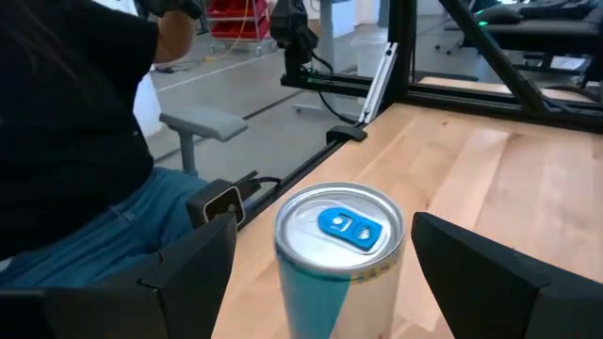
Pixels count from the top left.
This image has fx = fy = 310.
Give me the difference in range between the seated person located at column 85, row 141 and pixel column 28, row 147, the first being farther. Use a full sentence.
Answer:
The extra depth of the seated person located at column 85, row 141 over pixel column 28, row 147 is 2.4 in.
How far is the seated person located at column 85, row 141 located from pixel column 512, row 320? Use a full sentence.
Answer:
The direct distance between the seated person located at column 85, row 141 and pixel column 512, row 320 works out to 22.3 in.
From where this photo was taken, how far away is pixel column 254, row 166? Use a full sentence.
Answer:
Measured from the camera, pixel column 254, row 166 is 77.8 in away.
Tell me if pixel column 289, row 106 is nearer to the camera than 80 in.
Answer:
No.
